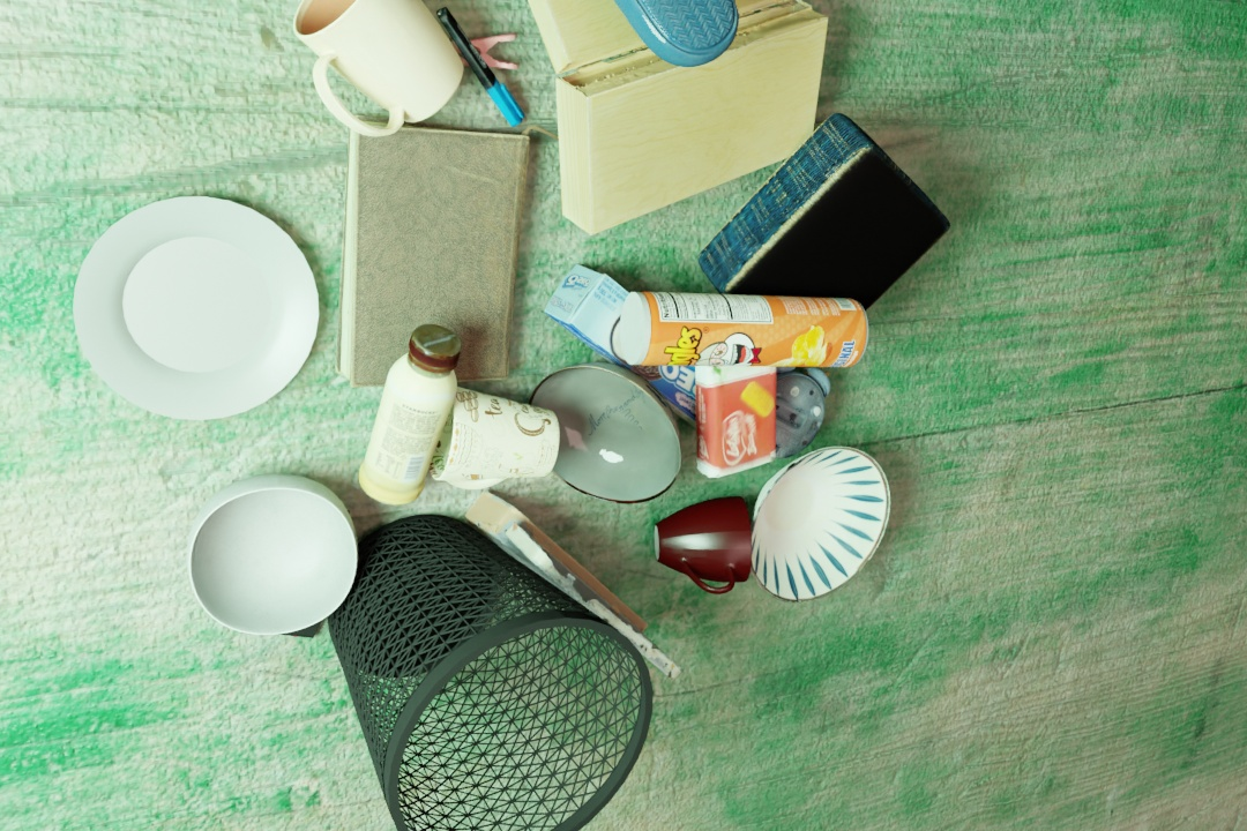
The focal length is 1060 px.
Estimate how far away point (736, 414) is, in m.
0.968
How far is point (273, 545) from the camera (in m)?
0.840
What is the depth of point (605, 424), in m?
0.935
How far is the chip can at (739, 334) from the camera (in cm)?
92.5
